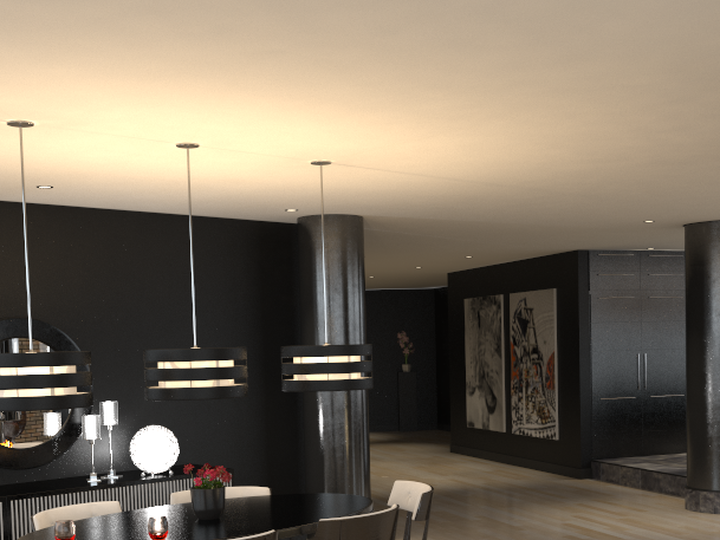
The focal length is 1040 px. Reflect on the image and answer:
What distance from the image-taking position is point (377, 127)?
525 cm

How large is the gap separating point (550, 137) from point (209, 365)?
2.14 m

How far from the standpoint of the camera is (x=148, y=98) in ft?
15.0

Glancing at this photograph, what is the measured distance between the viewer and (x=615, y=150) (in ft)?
19.8

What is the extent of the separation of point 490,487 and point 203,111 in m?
7.91

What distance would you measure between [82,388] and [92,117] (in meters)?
3.24

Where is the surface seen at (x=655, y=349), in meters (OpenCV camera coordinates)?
(3.62, 0.96, 12.66)

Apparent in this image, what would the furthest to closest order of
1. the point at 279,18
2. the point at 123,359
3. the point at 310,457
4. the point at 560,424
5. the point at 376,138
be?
the point at 560,424, the point at 310,457, the point at 123,359, the point at 376,138, the point at 279,18

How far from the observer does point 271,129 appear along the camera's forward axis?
526 centimetres

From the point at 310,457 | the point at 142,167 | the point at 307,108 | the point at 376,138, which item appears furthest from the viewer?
the point at 310,457

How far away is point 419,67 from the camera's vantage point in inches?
164

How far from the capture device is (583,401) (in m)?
12.3

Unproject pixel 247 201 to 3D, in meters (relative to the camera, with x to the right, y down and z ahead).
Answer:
(-0.81, -0.49, 7.74)

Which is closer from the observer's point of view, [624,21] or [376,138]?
[624,21]

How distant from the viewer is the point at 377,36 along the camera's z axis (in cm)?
375

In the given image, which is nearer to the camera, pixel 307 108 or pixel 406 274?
pixel 307 108

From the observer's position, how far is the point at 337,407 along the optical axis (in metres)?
8.46

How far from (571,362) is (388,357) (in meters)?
7.86

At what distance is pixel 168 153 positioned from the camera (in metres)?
5.81

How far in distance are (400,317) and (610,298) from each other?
7983 mm

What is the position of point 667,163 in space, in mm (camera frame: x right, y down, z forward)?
(1891, -647, 6509)

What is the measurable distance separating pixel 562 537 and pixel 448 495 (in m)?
2.71

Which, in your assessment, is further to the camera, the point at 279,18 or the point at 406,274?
the point at 406,274
